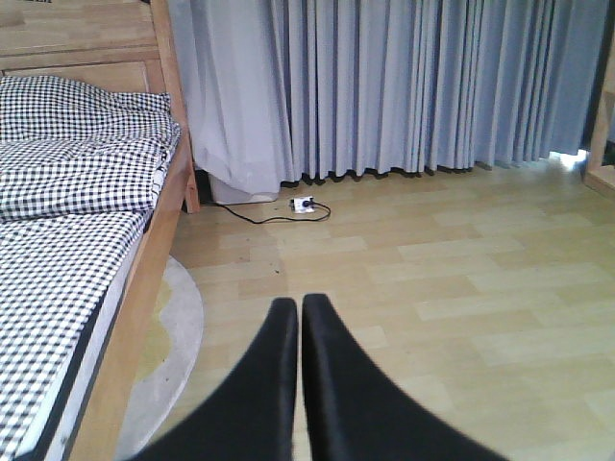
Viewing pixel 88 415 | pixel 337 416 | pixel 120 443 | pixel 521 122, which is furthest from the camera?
pixel 521 122

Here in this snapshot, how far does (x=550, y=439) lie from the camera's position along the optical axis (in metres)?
1.079

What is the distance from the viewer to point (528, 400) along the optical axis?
1179mm

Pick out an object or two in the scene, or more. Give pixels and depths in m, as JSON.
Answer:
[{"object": "bed", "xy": [78, 192], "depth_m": 1.261}, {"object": "grey curtains", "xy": [384, 86], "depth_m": 2.419}]

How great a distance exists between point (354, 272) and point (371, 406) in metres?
1.786

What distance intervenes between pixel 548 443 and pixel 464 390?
209 millimetres

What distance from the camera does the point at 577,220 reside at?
6.614 feet

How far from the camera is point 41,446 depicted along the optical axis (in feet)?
2.192

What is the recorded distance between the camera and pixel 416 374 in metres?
1.275

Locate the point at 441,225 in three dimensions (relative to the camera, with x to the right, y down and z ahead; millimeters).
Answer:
(642, 65, 2141)

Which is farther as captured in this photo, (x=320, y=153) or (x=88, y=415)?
(x=320, y=153)

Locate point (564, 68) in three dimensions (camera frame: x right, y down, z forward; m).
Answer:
(1.384, -0.742, 2.501)

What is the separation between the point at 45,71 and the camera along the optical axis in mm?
2006

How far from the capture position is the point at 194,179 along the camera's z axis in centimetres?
229.2

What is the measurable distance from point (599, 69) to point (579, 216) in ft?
3.092

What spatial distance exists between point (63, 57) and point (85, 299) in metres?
1.454

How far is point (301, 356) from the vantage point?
0.388 ft

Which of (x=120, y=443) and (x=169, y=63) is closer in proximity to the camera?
(x=120, y=443)
